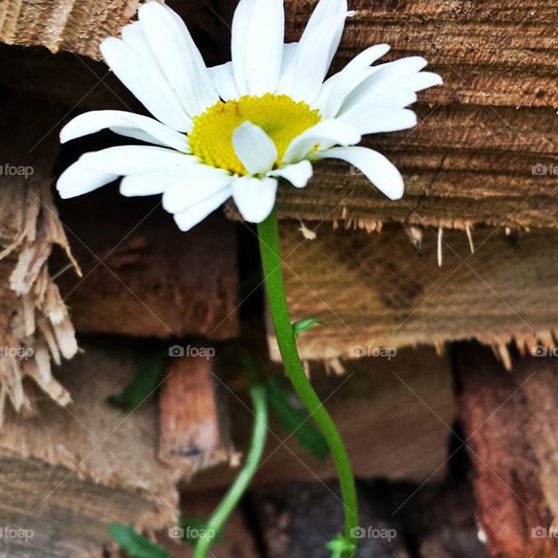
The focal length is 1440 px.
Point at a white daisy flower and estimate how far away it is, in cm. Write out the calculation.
Position in the image: (244, 110)
Edges: (63, 141), (439, 78)
Span in pixels = √((439 - 63)² + (141 - 78)²) = 381 px
True span ≈ 4.7 cm
Depth = focal length · true span / span in pixels = 1440 · 4.7 / 381 = 17.8 cm
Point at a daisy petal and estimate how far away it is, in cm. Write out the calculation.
Position in the image: (124, 128)
Edges: (69, 121), (186, 137)
Span in pixels = √((186 - 69)² + (137 - 121)²) = 118 px
True span ≈ 1.5 cm
Depth = focal length · true span / span in pixels = 1440 · 1.5 / 118 = 18.3 cm
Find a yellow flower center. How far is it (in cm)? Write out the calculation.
Position in the image: (252, 111)
Edges: (190, 143), (318, 110)
Span in pixels = √((318 - 190)² + (143 - 110)²) = 132 px
True span ≈ 1.6 cm
Depth = focal length · true span / span in pixels = 1440 · 1.6 / 132 = 17.5 cm
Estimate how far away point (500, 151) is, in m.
0.202
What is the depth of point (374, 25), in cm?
18.9
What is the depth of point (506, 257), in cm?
22.6
